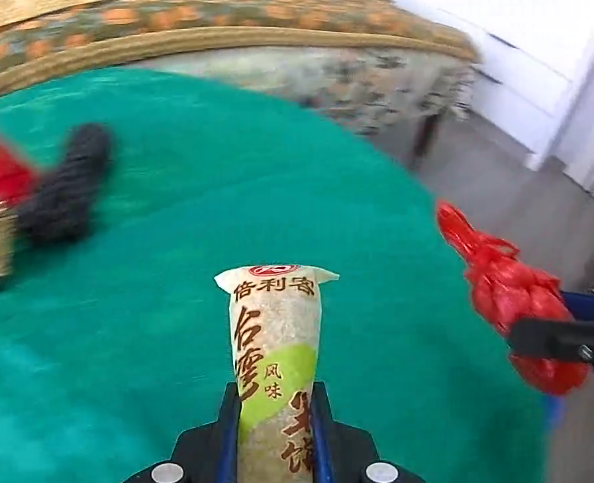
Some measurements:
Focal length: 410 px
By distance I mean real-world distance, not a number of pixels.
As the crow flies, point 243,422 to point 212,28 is 63.2 centimeters.
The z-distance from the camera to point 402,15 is 101.5 centimeters.
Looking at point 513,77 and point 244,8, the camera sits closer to point 244,8.
